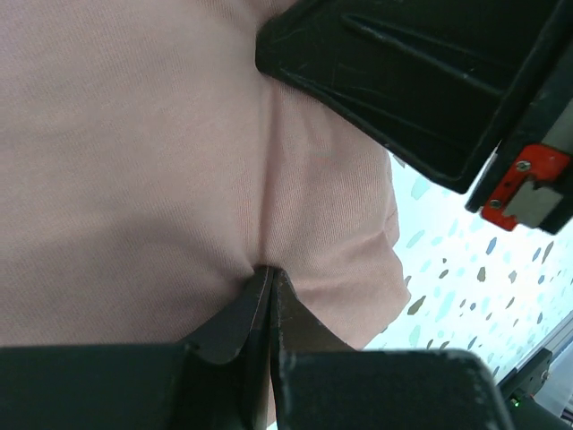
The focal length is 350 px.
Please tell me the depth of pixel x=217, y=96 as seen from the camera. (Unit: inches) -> 4.4 inches
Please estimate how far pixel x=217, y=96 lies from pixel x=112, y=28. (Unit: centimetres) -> 3.3 centimetres
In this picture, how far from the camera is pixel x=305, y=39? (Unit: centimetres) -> 10.3 centimetres
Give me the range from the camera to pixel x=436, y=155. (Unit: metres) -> 0.086 metres
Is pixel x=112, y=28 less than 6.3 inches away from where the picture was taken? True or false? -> True
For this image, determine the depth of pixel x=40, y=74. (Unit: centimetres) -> 8.4 centimetres
